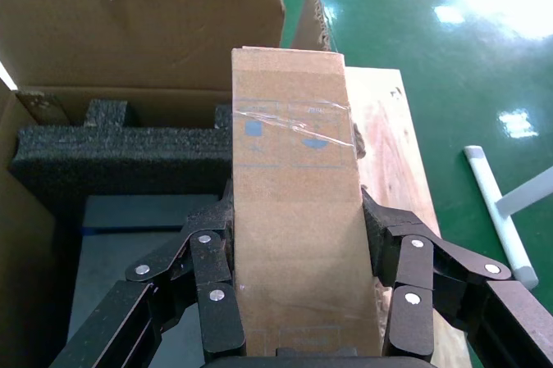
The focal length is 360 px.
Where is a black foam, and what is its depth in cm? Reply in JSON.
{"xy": [99, 158], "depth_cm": 37.6}
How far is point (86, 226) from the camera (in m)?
0.425
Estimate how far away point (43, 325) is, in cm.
42.4
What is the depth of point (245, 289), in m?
0.130
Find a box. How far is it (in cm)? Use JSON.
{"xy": [84, 46], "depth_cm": 35.8}
